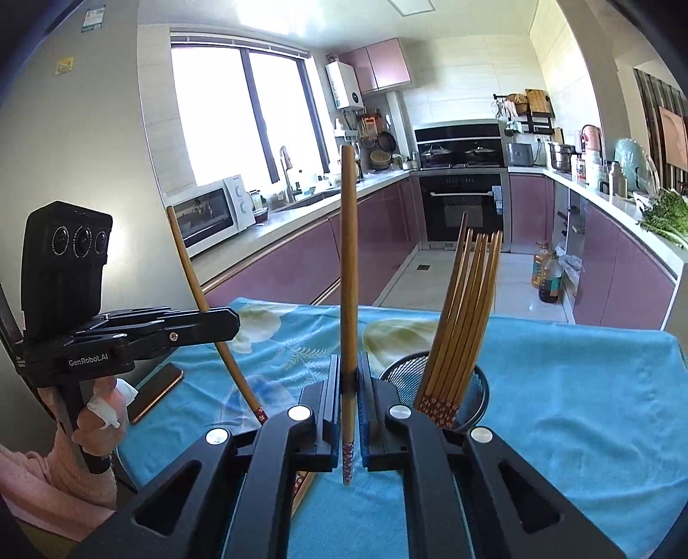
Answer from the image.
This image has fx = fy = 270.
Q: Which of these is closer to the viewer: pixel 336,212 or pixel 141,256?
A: pixel 141,256
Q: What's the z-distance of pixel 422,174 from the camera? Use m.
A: around 2.13 m
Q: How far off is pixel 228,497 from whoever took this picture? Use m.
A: around 0.05 m
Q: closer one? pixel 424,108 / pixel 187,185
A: pixel 187,185
